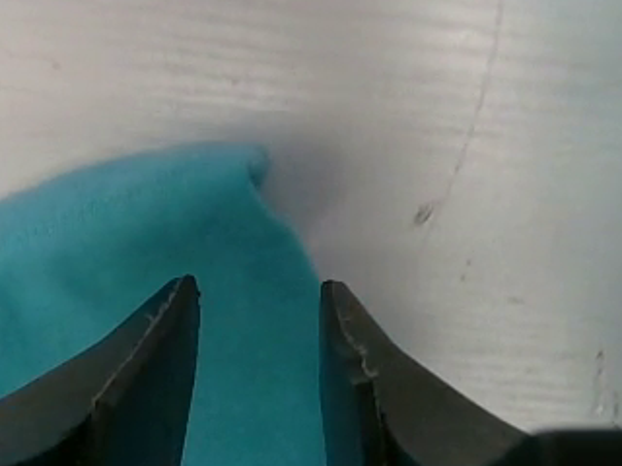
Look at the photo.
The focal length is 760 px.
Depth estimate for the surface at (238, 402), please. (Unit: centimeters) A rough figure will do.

17cm from the camera.

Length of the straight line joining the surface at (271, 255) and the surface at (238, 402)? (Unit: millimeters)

Around 34mm, point to point.

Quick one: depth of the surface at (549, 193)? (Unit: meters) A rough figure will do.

Around 0.16m.

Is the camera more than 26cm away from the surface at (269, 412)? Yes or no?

No

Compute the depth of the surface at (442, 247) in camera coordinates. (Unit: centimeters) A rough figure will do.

Roughly 16cm from the viewpoint.

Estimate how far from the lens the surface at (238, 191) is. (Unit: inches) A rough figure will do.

It's roughly 6in from the lens.

